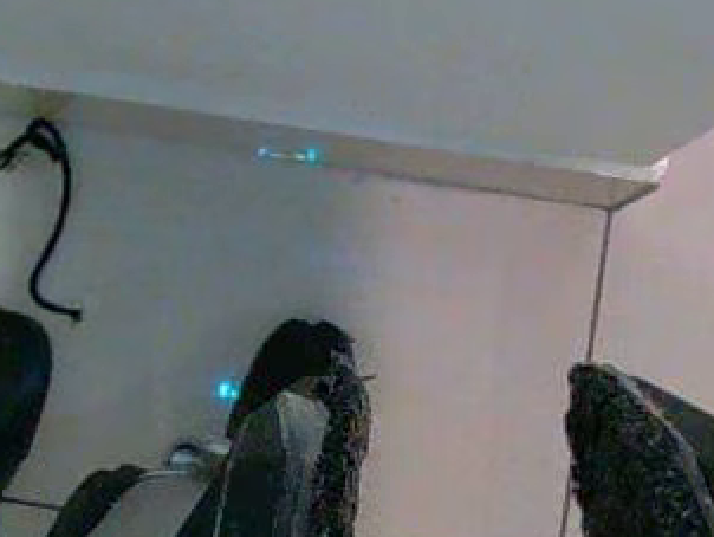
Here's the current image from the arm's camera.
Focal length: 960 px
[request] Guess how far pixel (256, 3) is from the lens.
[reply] Depth: 39.9 centimetres.
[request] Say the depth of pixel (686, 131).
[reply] 48.1 centimetres, roughly.
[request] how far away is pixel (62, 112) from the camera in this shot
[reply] About 64.1 centimetres from the camera.
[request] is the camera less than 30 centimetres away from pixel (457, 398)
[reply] no
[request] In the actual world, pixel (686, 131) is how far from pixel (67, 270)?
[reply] About 41.5 centimetres apart.
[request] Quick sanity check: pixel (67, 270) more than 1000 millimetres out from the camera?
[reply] no
